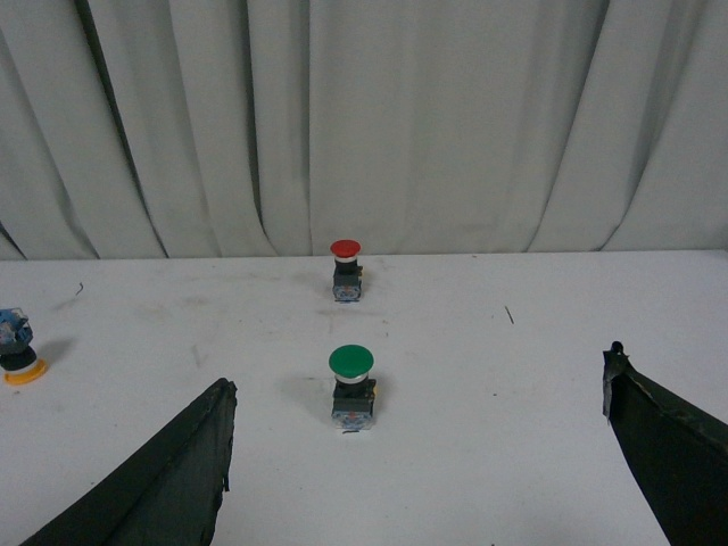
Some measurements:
Q: How much does the wrist need to advance for the fingertips to be even with the green button in inches?
A: Approx. 8.7 in.
Q: Give me the side offset to the green button, measured from the fingertips. Answer in inches.
A: Maybe 0.8 in to the left.
